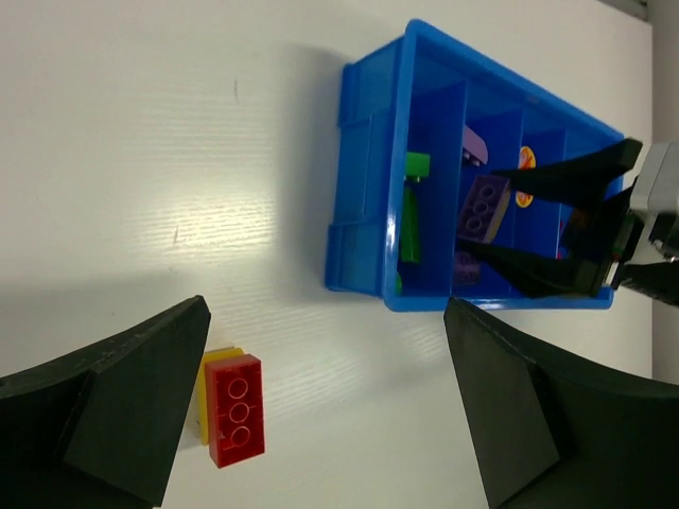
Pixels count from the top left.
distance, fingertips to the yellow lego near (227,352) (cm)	17.0
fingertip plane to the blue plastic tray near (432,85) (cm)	25.3
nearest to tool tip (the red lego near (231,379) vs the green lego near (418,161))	red lego
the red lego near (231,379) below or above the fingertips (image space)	below
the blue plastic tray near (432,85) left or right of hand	right
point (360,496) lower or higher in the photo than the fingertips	lower
